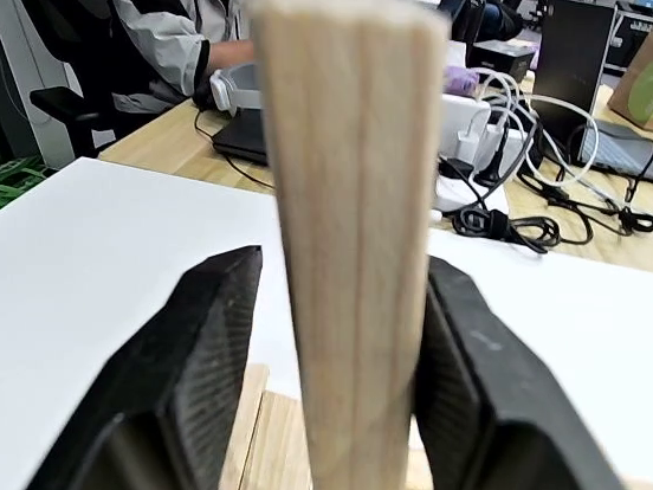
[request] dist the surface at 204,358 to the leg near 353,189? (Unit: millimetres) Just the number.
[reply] 38
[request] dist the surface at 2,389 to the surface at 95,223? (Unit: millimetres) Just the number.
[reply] 174
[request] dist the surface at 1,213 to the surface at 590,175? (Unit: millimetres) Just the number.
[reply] 825
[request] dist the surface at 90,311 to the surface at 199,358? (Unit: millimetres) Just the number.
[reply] 267
